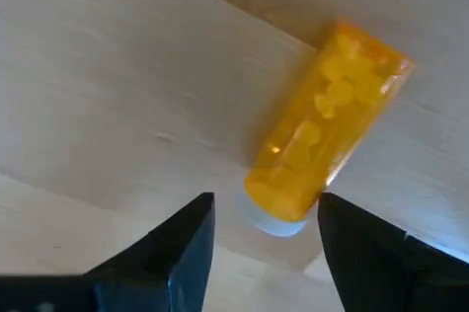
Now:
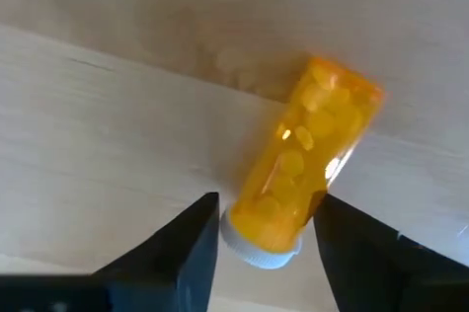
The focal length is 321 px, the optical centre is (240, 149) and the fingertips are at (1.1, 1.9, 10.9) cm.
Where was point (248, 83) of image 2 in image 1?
[260, 5]
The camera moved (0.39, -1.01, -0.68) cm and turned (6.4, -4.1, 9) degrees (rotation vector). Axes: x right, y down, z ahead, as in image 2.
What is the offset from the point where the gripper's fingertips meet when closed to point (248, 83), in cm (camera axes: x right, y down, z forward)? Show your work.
In image 1: (260, 5)
Lens distortion: small
Without the rotation = (260, 5) rotated by (-6.4, 4.1, -9) degrees = (263, 42)
Shift in y = 42 - 83 = -41 px
Pixels from centre = 42 - 149 = -107 px
Depth = (focal length * move down - pixels from centre * move ahead) / shift = (321 * (-1.01) - (-107) * (-0.68)) / (-41) = (-324.21 - 72.76) / (-41) = -396.97 / (-41) = 9.7 cm
Right of the camera = (x - centre x) * depth / focal length = (248 - 240) * 9.7 / 321 = 0.2 cm
Down from the camera = (y - centre y) * depth / focal length = (83 - 149) * 9.7 / 321 = -2.0 cm
From the fingertips = (right, down, depth) - fingertips = (0.2, -2.0, 9.7) - (1.1, 1.9, 10.9) = (-0.9, -3.9, -1.2) cm
Between the fingers? no
